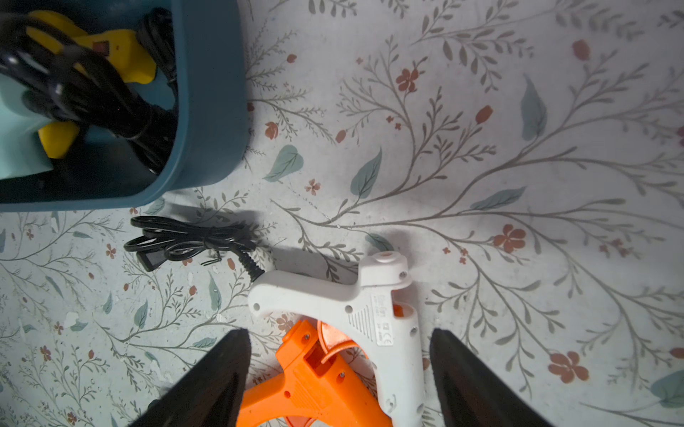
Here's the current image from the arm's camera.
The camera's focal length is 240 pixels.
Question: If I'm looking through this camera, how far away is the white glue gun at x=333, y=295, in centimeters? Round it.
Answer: 15 cm

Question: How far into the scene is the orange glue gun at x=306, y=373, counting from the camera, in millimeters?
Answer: 161 mm

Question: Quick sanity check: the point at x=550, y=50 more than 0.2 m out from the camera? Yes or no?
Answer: No

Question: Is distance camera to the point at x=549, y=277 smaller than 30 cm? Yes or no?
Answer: Yes

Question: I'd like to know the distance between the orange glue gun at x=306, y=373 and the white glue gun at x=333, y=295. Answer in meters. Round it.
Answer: 0.06 m

